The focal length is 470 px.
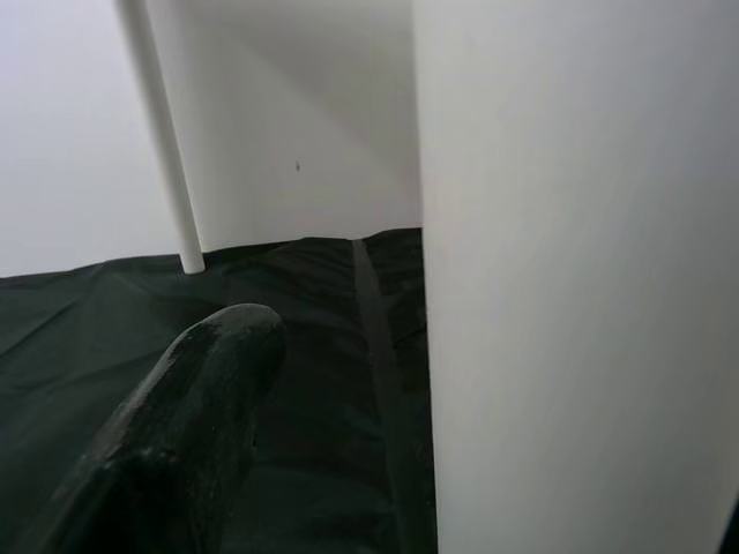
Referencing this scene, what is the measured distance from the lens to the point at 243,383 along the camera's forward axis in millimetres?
72

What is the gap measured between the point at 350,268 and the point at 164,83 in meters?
0.301

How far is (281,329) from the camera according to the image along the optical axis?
92 mm

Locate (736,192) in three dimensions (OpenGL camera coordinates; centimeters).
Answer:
(7.3, 1.6, -9.2)

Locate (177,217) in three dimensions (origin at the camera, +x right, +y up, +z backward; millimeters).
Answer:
(-224, 64, -546)

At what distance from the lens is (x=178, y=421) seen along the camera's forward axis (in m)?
0.060

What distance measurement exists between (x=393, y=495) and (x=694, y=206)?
171mm

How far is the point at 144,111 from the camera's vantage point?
0.500m

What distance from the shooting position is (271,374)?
0.269 ft

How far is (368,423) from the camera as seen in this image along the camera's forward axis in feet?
0.818

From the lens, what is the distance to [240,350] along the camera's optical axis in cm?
7.5

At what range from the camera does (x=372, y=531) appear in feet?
0.615

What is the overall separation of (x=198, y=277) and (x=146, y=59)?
0.767 feet

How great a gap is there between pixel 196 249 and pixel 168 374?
1.732ft

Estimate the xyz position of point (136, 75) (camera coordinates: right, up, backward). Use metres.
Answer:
(-0.241, 0.204, -0.484)

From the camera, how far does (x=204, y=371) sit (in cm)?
6.8
